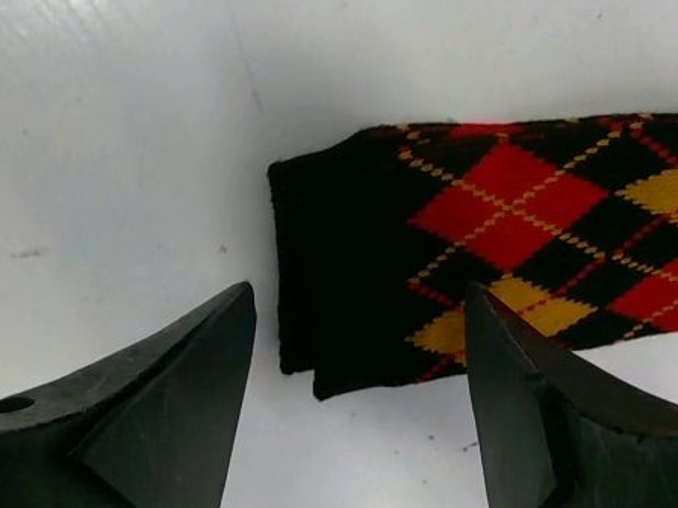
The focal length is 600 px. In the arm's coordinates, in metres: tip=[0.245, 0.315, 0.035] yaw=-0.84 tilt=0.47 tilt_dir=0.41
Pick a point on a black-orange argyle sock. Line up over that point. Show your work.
Black-orange argyle sock: pixel (563, 230)
Going straight down, the gripper lands at: (350, 269)
Gap right in the image ≈ 0.061 m
Gap up in the image ≈ 0.007 m
Image right, in the arm's axes = (cos(yaw), sin(yaw)) = (cos(-0.84), sin(-0.84)) = (0.667, -0.745)
Image up, in the arm's axes = (-sin(yaw), cos(yaw)) = (0.745, 0.667)
Move = gap right × image right + gap up × image up = 0.061 × (0.667, -0.745) + 0.007 × (0.745, 0.667) = (0.046, -0.041) m
Goal = tip + move = (0.245, 0.315) + (0.046, -0.041) = (0.291, 0.274) m
Distance to move = √(0.046² + (-0.041)²) = 0.062 m
Lined up to begin with (within 0.02 m)? 0.062 ≥ 0.02, so no
